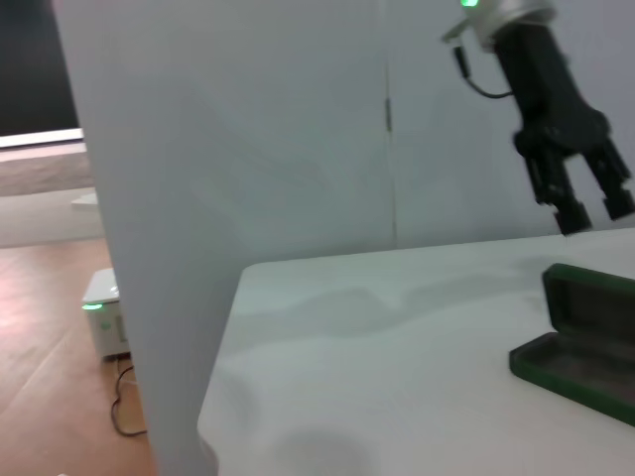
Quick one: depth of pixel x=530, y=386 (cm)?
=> 47.9 cm
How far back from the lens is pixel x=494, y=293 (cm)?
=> 65.1 cm
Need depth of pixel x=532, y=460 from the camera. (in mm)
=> 398 mm
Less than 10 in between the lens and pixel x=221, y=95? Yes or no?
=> No
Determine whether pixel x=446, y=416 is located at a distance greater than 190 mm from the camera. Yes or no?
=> Yes
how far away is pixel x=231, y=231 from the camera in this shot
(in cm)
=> 77.6 cm
